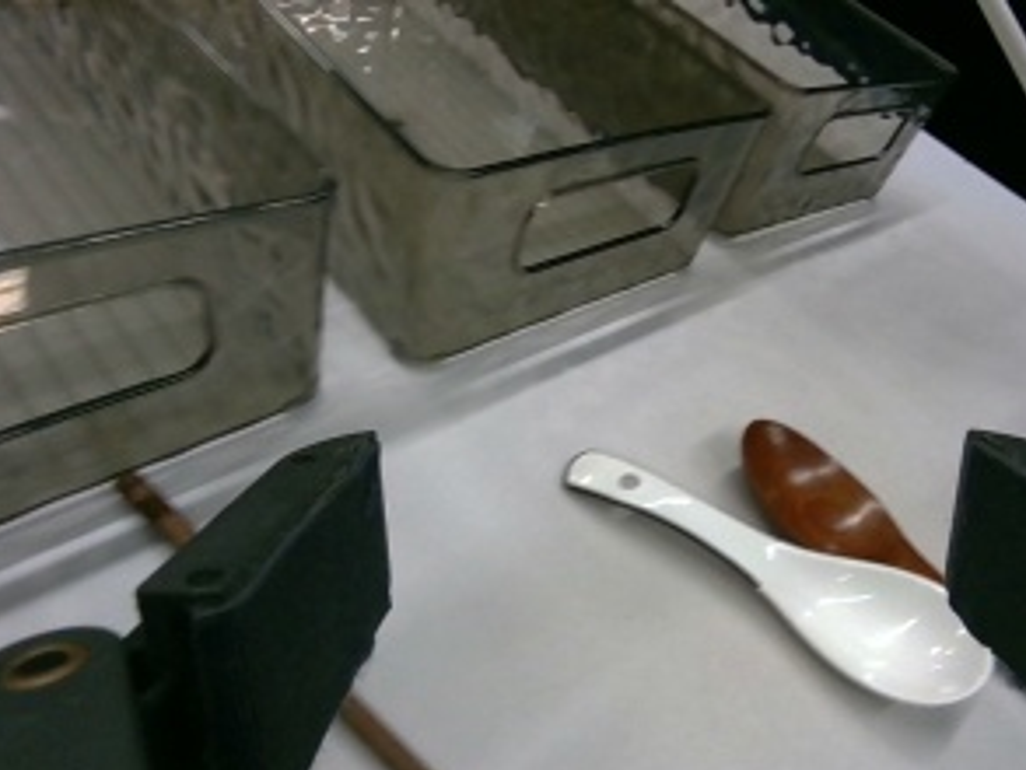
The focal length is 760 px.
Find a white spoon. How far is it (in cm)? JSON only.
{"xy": [870, 614], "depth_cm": 22.8}
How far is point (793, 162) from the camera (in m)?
0.343
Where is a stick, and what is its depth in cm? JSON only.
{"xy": [383, 740], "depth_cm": 17.3}
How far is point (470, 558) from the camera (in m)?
0.215
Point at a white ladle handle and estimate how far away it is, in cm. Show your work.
Pixel: (607, 477)
Endpoints: (575, 462), (765, 559)
Apparent size = sqrt((765 - 575)**2 + (559 - 462)**2) = 213 px
Real size ~ 6.5 cm
Depth = focal length * real size / apparent size = 760 * 6.5 / 213 = 23.2 cm
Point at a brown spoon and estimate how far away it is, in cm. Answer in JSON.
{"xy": [828, 516], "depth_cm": 24.3}
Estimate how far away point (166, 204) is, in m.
0.265
